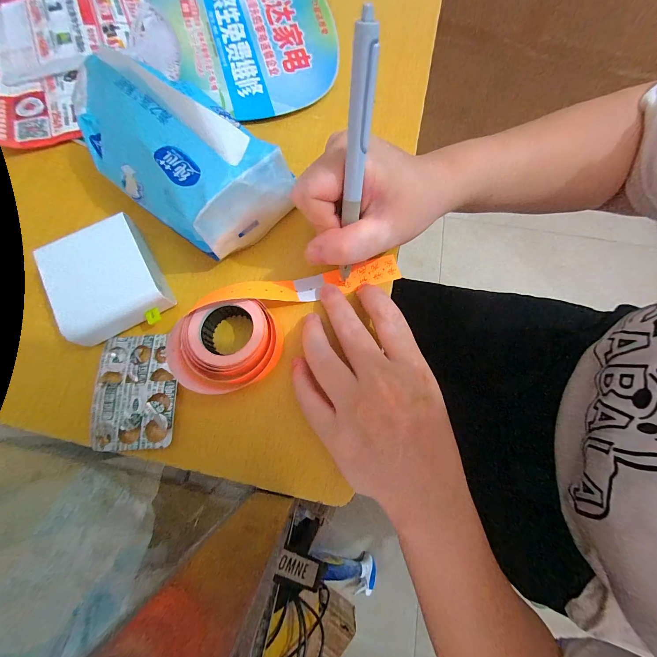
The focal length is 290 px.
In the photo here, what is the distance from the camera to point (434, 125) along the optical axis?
955mm

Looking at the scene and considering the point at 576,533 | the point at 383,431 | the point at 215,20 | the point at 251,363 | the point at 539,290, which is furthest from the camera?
the point at 539,290

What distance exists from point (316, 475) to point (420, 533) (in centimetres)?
7.3

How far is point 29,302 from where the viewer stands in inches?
8.95

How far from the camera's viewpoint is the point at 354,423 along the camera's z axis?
17.0 cm

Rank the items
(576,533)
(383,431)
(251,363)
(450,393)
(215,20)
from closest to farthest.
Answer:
(383,431), (251,363), (576,533), (215,20), (450,393)

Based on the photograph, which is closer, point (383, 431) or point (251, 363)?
point (383, 431)

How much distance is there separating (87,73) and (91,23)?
173 mm

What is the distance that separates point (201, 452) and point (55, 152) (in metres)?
0.297

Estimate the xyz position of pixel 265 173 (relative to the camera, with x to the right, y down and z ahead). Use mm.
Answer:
(-42, -103, 194)

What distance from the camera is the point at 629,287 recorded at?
0.981 m

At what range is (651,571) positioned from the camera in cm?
17.6

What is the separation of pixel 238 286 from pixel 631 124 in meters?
0.333

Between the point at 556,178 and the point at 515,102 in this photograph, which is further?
the point at 515,102

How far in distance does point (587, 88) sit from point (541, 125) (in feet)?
3.175

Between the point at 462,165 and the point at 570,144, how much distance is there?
0.108 metres

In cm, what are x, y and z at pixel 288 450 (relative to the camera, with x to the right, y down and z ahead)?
(-2.7, 8.2, 19.5)

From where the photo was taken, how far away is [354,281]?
0.753ft

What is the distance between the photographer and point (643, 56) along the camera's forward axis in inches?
29.45

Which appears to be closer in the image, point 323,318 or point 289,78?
point 323,318

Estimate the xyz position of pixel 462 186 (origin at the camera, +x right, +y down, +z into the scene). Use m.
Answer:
(0.095, -0.101, 0.207)

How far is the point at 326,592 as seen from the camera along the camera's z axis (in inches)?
28.98

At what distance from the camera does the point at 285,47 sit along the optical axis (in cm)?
29.4
